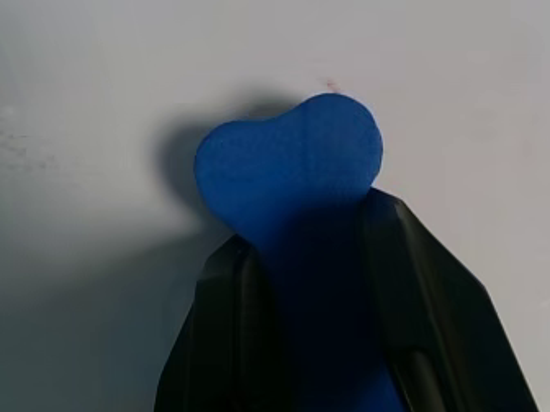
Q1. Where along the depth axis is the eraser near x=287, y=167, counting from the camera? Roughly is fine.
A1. 13 cm

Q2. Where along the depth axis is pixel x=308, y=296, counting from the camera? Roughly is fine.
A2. 13 cm

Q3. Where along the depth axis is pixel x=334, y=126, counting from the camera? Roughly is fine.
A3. 13 cm

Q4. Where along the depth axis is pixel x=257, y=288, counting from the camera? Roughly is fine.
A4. 12 cm

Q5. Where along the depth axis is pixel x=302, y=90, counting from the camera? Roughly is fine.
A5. 16 cm

